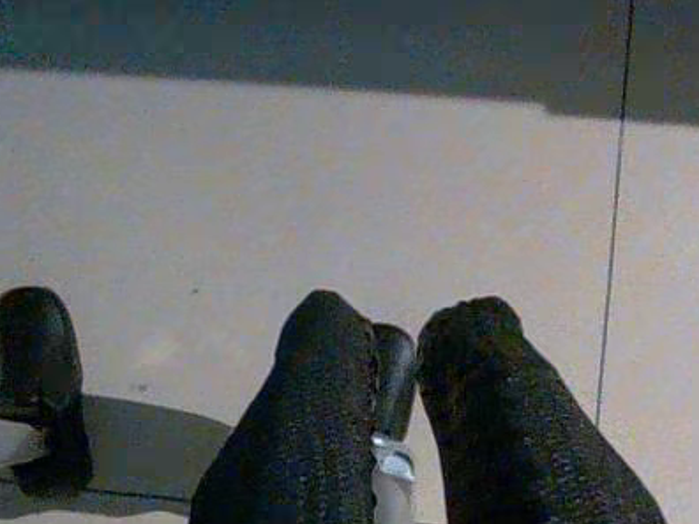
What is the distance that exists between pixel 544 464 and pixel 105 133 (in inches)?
25.67

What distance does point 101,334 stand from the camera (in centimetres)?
65.2

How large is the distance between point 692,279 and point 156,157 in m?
0.489

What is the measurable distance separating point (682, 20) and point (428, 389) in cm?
63.5

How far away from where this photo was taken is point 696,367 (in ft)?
2.020

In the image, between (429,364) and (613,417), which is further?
(613,417)

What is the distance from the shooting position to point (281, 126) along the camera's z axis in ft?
2.111

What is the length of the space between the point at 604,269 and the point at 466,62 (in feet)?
0.717

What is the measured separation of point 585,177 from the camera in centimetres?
62.4

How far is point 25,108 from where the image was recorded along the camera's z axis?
660 millimetres

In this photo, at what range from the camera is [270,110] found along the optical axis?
2.113 ft

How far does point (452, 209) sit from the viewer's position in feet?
2.071

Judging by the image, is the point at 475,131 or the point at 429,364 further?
the point at 475,131

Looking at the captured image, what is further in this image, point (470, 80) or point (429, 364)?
point (470, 80)

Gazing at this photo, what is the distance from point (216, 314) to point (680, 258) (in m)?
0.413

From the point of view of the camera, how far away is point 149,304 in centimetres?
65.0

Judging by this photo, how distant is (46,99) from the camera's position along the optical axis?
0.658 metres

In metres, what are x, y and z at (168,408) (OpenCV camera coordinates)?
(-0.165, 0.133, 0.648)

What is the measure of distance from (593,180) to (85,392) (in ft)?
1.627

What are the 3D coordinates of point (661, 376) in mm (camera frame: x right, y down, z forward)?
(271, 100, 618)

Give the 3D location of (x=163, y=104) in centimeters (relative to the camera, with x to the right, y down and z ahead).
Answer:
(-17.1, -14.4, 65.2)
